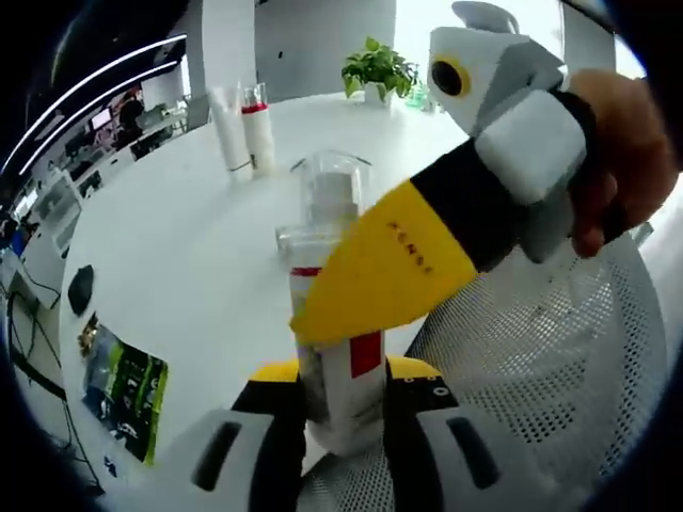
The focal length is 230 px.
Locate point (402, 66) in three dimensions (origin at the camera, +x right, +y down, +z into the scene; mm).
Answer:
(266, -874, 739)

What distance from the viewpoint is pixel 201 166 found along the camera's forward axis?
0.43 meters

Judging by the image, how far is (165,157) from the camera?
541 mm

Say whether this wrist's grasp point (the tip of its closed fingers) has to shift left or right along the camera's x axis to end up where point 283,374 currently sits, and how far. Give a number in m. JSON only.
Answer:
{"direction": "left", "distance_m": 0.024}

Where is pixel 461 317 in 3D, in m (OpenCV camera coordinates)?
(0.108, 0.057, 0.185)

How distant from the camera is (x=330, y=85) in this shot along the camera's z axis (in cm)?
223.4

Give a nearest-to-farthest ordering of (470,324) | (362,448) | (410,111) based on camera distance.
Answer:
(362,448)
(470,324)
(410,111)

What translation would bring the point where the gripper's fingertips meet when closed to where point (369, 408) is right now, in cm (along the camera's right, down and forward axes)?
(1.2, 0.7, -5.3)

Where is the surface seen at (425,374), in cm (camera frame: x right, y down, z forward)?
(3.3, 5.0, 8.0)

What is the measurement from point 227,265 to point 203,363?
0.11 m

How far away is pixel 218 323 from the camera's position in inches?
7.11

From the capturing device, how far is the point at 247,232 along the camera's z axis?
266 millimetres

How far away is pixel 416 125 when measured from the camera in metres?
0.68

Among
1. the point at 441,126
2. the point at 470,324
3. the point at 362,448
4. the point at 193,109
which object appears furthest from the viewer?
the point at 193,109

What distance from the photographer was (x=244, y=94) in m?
0.26

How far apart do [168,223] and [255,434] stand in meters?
0.37

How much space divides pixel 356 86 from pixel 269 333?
1224 millimetres

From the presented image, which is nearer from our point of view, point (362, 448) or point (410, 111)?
point (362, 448)

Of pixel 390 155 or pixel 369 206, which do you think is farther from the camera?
pixel 390 155

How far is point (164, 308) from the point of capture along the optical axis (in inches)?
7.21

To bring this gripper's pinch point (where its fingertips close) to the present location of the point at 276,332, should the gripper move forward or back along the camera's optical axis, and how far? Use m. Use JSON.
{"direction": "forward", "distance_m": 0.056}

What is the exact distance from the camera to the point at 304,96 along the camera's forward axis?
2459 millimetres

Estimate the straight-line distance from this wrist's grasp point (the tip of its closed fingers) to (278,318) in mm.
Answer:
87

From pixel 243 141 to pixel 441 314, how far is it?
0.37 m

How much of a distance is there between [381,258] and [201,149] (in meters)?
0.73

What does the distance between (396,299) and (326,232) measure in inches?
1.24
